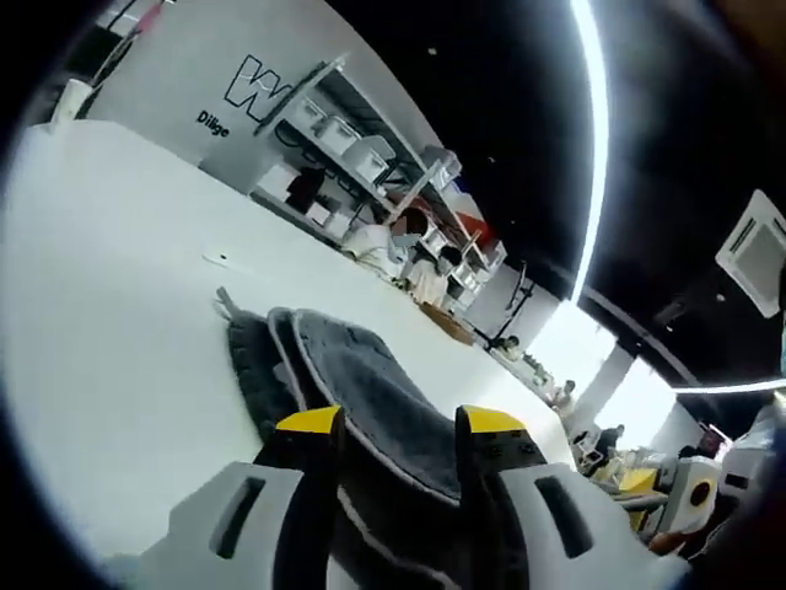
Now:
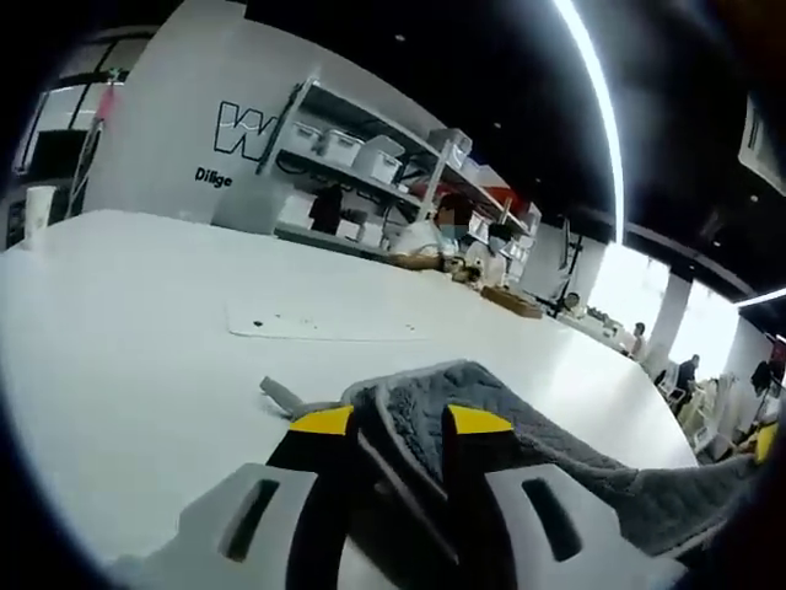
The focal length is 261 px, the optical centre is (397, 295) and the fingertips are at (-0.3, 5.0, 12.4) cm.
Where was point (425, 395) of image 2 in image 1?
[327, 333]
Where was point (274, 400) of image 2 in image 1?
[223, 305]
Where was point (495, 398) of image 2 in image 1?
[383, 364]
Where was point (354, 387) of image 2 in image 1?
[280, 308]
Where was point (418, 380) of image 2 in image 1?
[326, 321]
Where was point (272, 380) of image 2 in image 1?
[224, 290]
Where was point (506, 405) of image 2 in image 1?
[390, 370]
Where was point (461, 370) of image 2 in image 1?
[362, 333]
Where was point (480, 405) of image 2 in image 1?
[369, 362]
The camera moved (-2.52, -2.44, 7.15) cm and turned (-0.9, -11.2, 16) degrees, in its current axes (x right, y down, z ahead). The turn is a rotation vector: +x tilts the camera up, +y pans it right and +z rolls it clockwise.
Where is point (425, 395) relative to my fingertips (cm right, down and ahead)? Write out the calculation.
Match in image 1: (327, 333)
Lens distortion: small
Corrected for the turn = (327, 333) rotated by (0.9, 11.2, -16) degrees = (391, 338)
Shift in y = 338 - 395 = -57 px
Pixels from centre = 338 - 295 = 43 px
Depth = (focal length * move down - pixels from centre * move ahead) / shift = (261 * (-2.44) - 43 * 7.15) / (-57) = (-636.84 - 307.45) / (-57) = -944.29 / (-57) = 16.6 cm
Right of the camera ≈ 1.9 cm
Down from the camera ≈ 6.7 cm
Offset = (right, down, depth) - fingertips = (1.9, 6.7, 16.6) - (-0.3, 5.0, 12.4) = (2.2, 1.7, 4.2) cm
Is that point where the fingertips would close? no
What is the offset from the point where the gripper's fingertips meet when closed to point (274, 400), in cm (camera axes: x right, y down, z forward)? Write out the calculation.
Match in image 1: (223, 305)
Lens distortion: significant, but it mostly cancels in the depth
Corrected for the turn = (223, 305) rotated by (0.9, 11.2, -16) degrees = (296, 336)
Shift in y = 336 - 400 = -64 px
Pixels from centre = 336 - 295 = 41 px
Depth = (focal length * move down - pixels from centre * move ahead) / shift = (261 * (-2.44) - 41 * 7.15) / (-64) = (-636.84 - 293.15) / (-64) = -929.99 / (-64) = 14.5 cm
Right of the camera ≈ -7.9 cm
Down from the camera ≈ 6.8 cm
Offset = (right, down, depth) - fingertips = (-7.9, 6.8, 14.5) - (-0.3, 5.0, 12.4) = (-7.6, 1.8, 2.1) cm
Is that point where the fingertips would close? no
